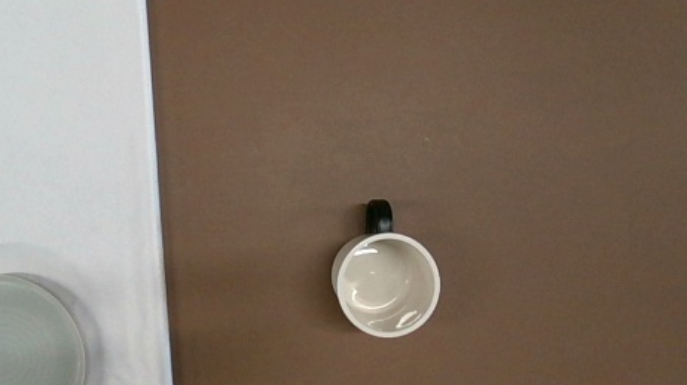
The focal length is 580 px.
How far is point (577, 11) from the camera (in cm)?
60.2
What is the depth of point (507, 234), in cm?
61.0
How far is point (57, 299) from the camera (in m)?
0.595
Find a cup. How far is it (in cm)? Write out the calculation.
Pixel: (387, 278)
Edges: (342, 306), (420, 244)
Size in the image = √((420 − 342)² + (306 − 244)²) = 100 px
Physical size ≈ 10.1 cm
Depth = focal length × physical size ÷ size in the image = 580 × 10.1 ÷ 100 = 58.6 cm
